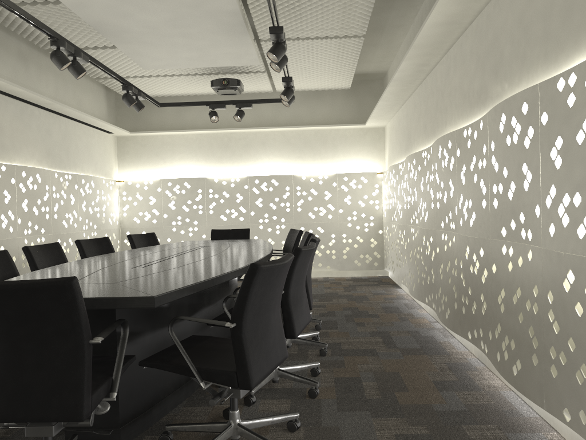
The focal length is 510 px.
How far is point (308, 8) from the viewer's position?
155 inches

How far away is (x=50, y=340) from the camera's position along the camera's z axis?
1545mm

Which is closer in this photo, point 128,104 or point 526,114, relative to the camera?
point 526,114

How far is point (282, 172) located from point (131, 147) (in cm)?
212

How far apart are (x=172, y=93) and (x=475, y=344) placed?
16.6ft

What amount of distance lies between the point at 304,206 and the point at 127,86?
119 inches

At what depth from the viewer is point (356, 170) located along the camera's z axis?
6921mm

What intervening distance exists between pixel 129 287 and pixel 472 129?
208 centimetres

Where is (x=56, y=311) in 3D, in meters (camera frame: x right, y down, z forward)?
(-0.71, 0.27, 1.52)

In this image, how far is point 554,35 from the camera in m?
2.01

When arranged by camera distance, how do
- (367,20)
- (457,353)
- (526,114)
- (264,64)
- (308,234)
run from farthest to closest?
(264,64) → (367,20) → (308,234) → (457,353) → (526,114)

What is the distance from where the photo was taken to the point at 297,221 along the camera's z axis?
682cm

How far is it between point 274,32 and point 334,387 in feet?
6.88

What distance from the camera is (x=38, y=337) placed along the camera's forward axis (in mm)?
1539

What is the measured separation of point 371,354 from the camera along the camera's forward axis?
3244 millimetres

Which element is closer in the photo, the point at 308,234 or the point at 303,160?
the point at 308,234

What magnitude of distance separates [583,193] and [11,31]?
16.1 ft

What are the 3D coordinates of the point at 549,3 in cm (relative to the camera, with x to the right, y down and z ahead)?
(103, -87, 205)

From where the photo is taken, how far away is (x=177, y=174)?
7031 millimetres

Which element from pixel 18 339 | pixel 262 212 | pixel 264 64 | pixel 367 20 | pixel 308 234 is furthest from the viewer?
pixel 262 212

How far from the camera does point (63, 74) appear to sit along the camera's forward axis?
561 cm

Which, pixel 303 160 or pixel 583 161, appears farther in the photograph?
pixel 303 160

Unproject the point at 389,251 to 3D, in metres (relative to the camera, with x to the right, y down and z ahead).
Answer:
(1.28, 0.42, 6.76)
